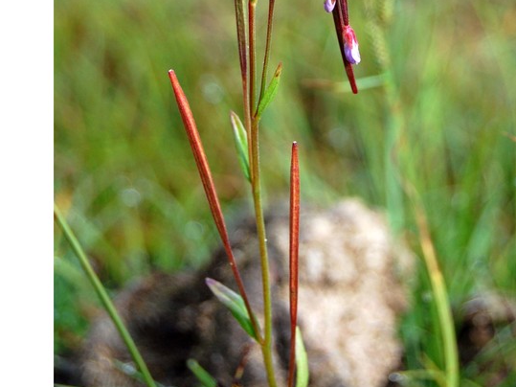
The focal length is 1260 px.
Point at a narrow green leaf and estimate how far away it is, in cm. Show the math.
Pixel: (241, 145)
Edge pixels: (233, 111), (249, 182)
Apparent size = sqrt((249 - 233)^2 + (182 - 111)^2) = 73 px
True size ≈ 1.7 cm
Distance = focal length * true size / apparent size = 1260 * 1.7 / 73 = 29.3 cm
